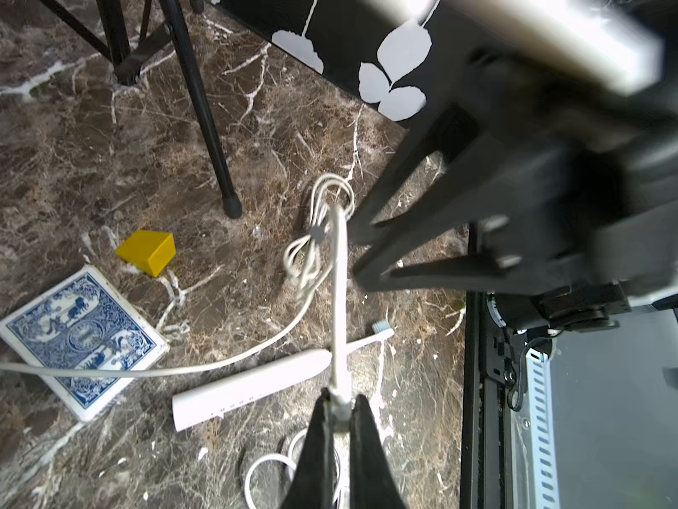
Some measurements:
Measured from the camera, the spot at (359, 434) is 3.0 inches away.
The distance between the lens and the spot at (248, 317) is 11.1 inches.
The 3D distance between the spot at (380, 90) and the spot at (597, 45) comes to 20.7 inches.
Measured point to point, the spot at (248, 317) and the spot at (312, 247) are 4.1 inches apart.
The depth of the spot at (208, 339) is 10.3 inches.
